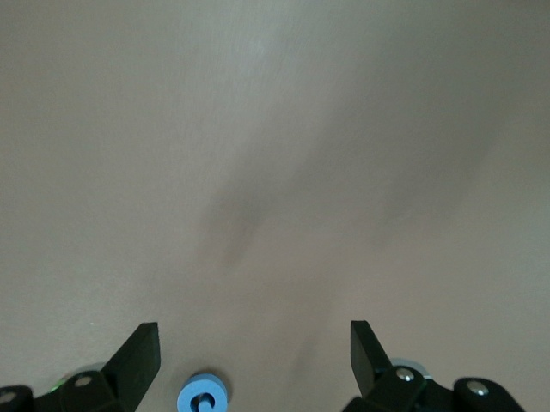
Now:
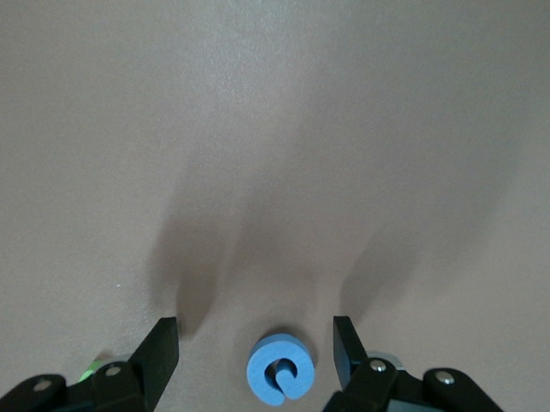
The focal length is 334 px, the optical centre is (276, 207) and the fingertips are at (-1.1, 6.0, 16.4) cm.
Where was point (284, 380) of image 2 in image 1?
[203, 409]
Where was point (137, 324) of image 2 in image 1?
[101, 353]
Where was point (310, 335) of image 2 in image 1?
[229, 377]
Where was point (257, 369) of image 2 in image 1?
[185, 399]
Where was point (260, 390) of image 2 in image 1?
out of view
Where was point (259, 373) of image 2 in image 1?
[186, 402]
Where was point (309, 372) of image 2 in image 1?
[223, 406]
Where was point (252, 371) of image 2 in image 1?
[181, 400]
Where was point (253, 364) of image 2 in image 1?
[183, 395]
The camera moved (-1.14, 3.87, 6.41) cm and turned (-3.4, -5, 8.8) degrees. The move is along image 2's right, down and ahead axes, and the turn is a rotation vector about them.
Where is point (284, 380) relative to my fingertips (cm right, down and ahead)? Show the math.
Same point in image 1: (203, 409)
Lens distortion: small
With the camera's turn undone = (203, 409) rotated by (3.4, 5, -8.8) degrees = (264, 387)
Shift in x = 264 - 284 = -20 px
Pixels from centre = 264 - 276 = -12 px
Depth = (focal length · move right - pixels from centre · move ahead) / shift = (334 · (-1.14) - (-12) · 6.41) / (-20) = (-380.76 - (-76.92)) / (-20) = -303.84 / (-20) = 15.2 cm
Right of the camera = (x - centre x) · depth / focal length = (284 - 276) · 15.2 / 334 = 0.4 cm
Down from the camera = (y - centre y) · depth / focal length = (380 - 207) · 15.2 / 334 = 7.9 cm
Offset = (right, down, depth) - fingertips = (0.4, 7.9, 15.2) - (-1.1, 6.0, 16.4) = (1.5, 1.9, -1.2) cm
Between the fingers? no
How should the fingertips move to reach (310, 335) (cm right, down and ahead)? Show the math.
Same point in image 1: (229, 377)
Lens distortion: small
With the camera's turn undone = (229, 377) rotated by (3.4, 5, -8.8) degrees = (283, 355)
Shift in x = 283 - 310 = -27 px
Pixels from centre = 283 - 276 = 7 px
Depth = (focal length · move right - pixels from centre · move ahead) / shift = (334 · (-1.14) - 7 · 6.41) / (-27) = (-380.76 - 44.87) / (-27) = -425.63 / (-27) = 15.8 cm
Right of the camera = (x - centre x) · depth / focal length = (310 - 276) · 15.8 / 334 = 1.6 cm
Down from the camera = (y - centre y) · depth / focal length = (335 - 207) · 15.8 / 334 = 6.1 cm
Offset = (right, down, depth) - fingertips = (1.6, 6.1, 15.8) - (-1.1, 6.0, 16.4) = (2.7, 0.1, -0.6) cm
Between the fingers? maybe
